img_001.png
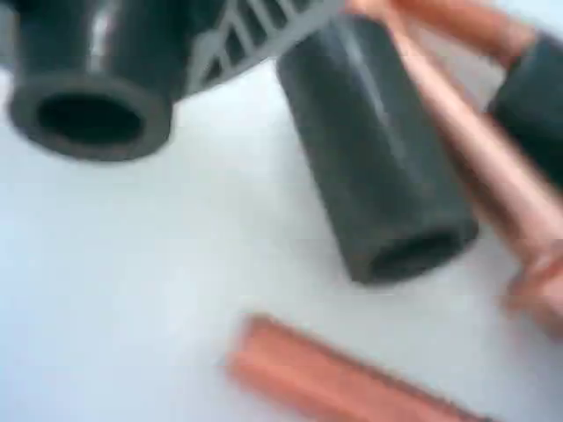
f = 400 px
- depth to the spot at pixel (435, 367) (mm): 188
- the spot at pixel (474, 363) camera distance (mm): 186
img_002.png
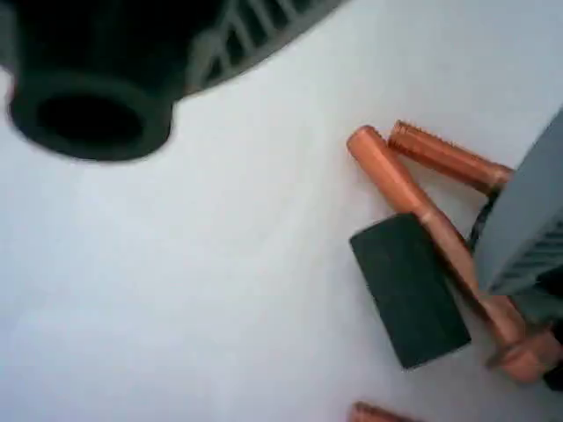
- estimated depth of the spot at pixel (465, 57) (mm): 201
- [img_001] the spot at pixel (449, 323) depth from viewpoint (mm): 177
